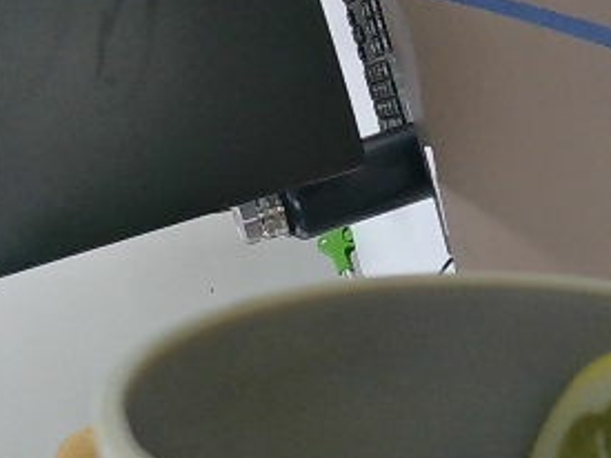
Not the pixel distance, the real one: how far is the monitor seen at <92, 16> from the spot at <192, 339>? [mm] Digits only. 652
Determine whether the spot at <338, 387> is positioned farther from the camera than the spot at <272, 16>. no
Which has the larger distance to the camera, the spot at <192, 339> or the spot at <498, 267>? spot at <498, 267>
